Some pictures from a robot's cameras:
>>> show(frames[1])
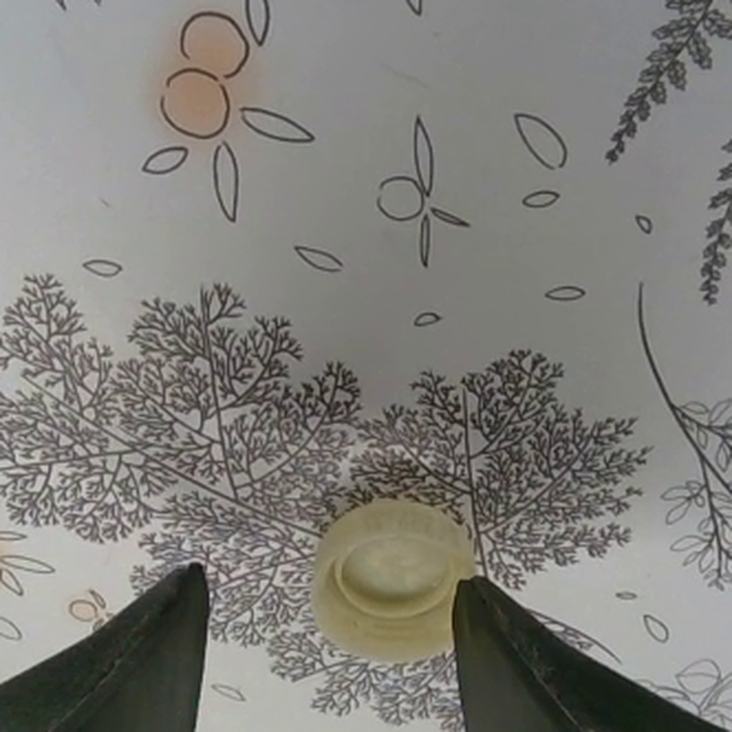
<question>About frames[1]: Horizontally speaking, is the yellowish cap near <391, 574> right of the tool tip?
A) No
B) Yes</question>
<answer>B</answer>
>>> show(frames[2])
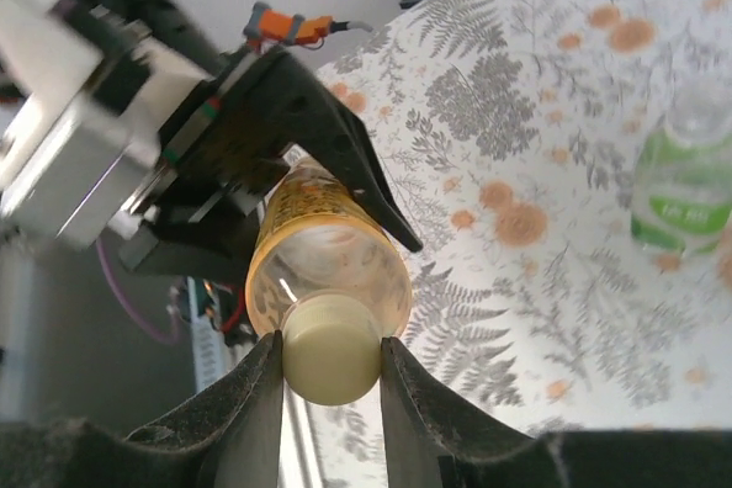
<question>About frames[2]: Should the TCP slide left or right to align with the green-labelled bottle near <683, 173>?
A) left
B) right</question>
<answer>B</answer>
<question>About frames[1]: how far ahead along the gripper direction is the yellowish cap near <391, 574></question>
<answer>0.8 centimeters.</answer>
